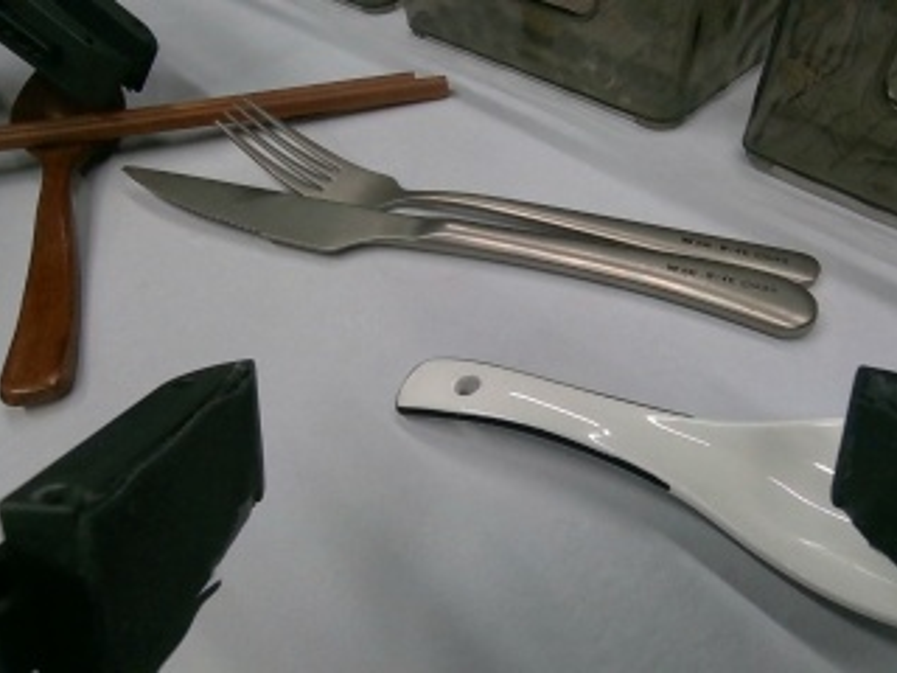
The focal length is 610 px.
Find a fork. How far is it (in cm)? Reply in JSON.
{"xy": [304, 166], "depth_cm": 21.7}
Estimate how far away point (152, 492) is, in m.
0.060
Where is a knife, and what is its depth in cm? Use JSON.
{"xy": [749, 298], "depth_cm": 16.1}
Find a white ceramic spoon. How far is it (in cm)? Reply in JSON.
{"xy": [747, 469], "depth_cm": 13.1}
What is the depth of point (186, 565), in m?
0.066
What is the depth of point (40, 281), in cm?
18.5
